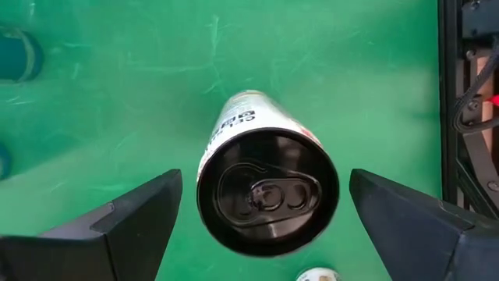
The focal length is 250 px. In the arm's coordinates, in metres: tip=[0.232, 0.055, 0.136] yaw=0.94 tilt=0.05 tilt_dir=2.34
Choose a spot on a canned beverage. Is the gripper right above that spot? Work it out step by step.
Canned beverage: at (269, 186)
Where the gripper would land: (273, 183)
Gap right in the picture ≈ -0.003 m
Gap up in the picture ≈ 0.006 m
Picture right, in the arm's axes = (cos(yaw), sin(yaw)) = (cos(0.94), sin(0.94)) = (0.590, 0.808)
Picture up, in the arm's axes = (-sin(yaw), cos(yaw)) = (-0.808, 0.590)
Move = gap right * picture right + gap up * picture up = -0.003 * (0.590, 0.808) + 0.006 * (-0.808, 0.590) = (-0.007, 0.001) m
Target = tip + move = (0.232, 0.055) + (-0.007, 0.001) = (0.225, 0.056) m
Distance to move = sqrt((-0.007)^2 + 0.001^2) = 0.007 m
Lined up (within 0.02 m)? 0.007 < 0.02, so yes
